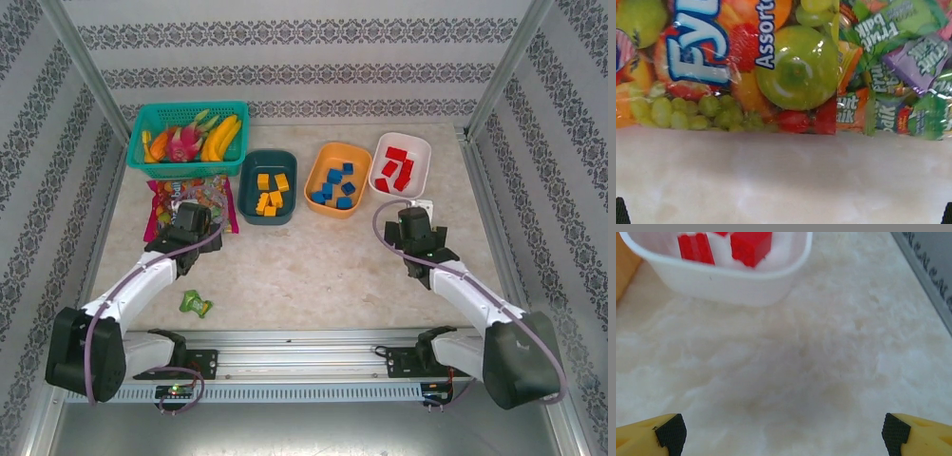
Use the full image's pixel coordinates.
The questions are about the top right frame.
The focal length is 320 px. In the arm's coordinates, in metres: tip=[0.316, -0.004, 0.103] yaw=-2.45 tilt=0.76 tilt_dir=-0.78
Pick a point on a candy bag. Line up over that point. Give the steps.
Candy bag: pixel (771, 24)
Going straight down, the gripper lands at: (798, 208)
Error right in the image: about -0.011 m
Error up in the image: about 0.088 m
Image right, in the arm's axes = (cos(yaw), sin(yaw)) = (cos(-2.45), sin(-2.45)) = (-0.770, -0.638)
Image up, in the arm's axes = (-sin(yaw), cos(yaw)) = (0.638, -0.770)
Move = error right * image right + error up * image up = -0.011 * (-0.770, -0.638) + 0.088 * (0.638, -0.770) = (0.065, -0.061) m
Target = tip + move = (0.316, -0.004) + (0.065, -0.061) = (0.381, -0.065) m
Distance to move = sqrt(0.065^2 + (-0.061)^2) = 0.089 m
Lined up before moving (within 0.02 m)? 0.089 >= 0.02, so no
